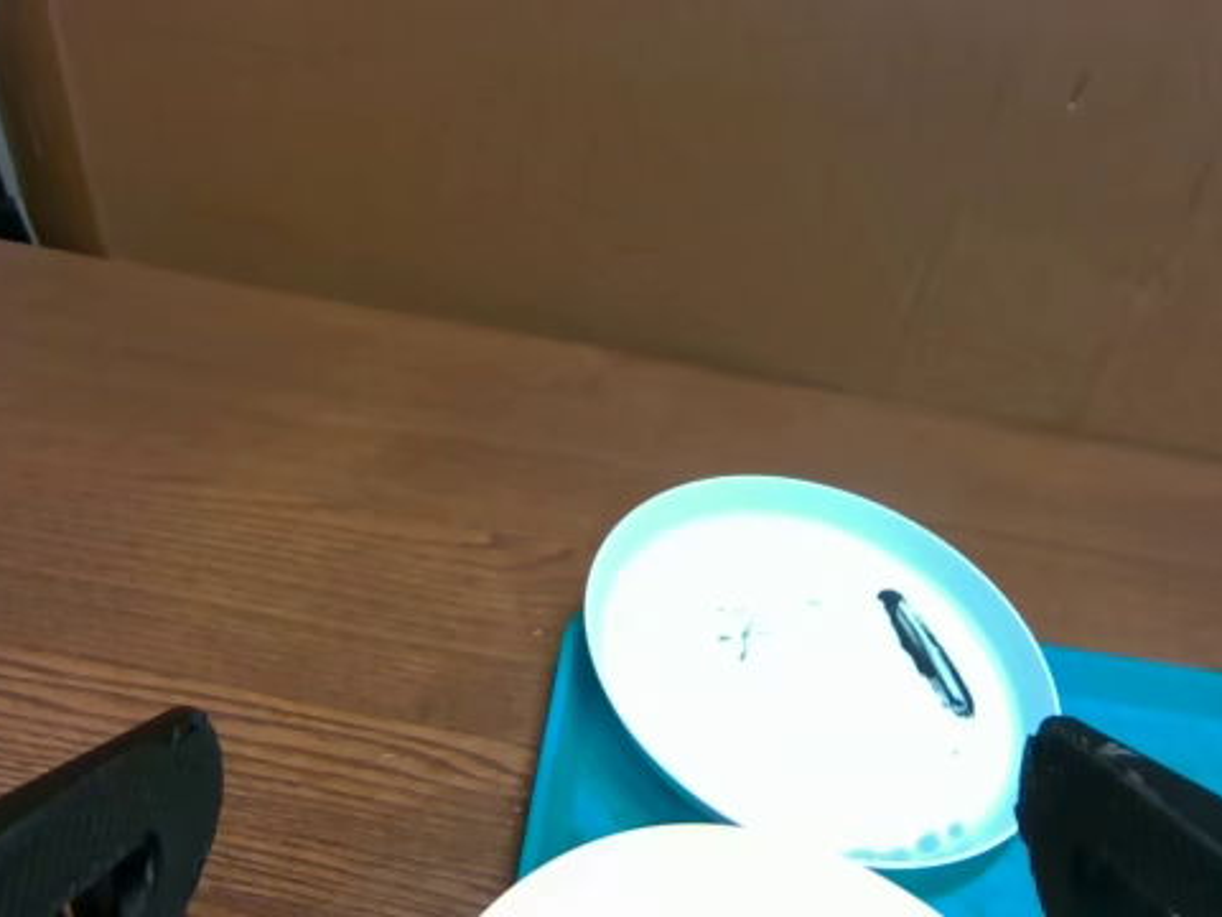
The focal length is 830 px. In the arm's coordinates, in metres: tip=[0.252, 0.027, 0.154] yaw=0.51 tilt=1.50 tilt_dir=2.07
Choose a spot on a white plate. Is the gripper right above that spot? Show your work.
White plate: pixel (785, 714)
Spot straight below the gripper: below the picture
Gap right in the picture ≈ 0.091 m
Gap up in the picture ≈ 0.161 m
Picture right, in the arm's axes = (cos(yaw), sin(yaw)) = (cos(0.51), sin(0.51)) = (0.873, 0.488)
Picture up, in the arm's axes = (-sin(yaw), cos(yaw)) = (-0.488, 0.873)
Move = gap right × picture right + gap up × picture up = 0.091 × (0.873, 0.488) + 0.161 × (-0.488, 0.873) = (0.001, 0.185) m
New position = tip + move = (0.252, 0.027) + (0.001, 0.185) = (0.253, 0.212) m
Length of the move = √(0.001² + 0.185²) = 0.185 m
Lined up (within 0.02 m)? 0.185 ≥ 0.02, so no
